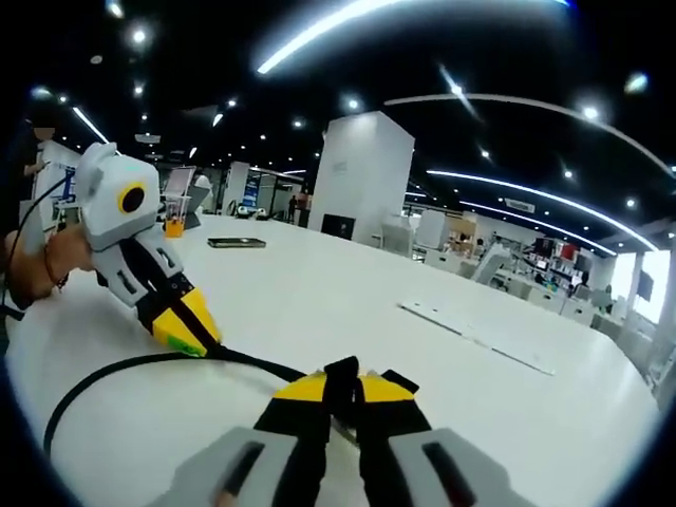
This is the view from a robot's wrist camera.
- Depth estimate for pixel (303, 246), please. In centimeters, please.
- About 76.8 cm.
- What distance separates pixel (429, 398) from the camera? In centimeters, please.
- About 15.4 cm.
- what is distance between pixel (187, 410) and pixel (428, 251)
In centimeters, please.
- About 233.7 cm.
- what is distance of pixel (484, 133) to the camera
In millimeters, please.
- About 2441 mm.
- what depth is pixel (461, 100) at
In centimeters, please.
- About 194.2 cm.
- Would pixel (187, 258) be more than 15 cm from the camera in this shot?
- Yes.
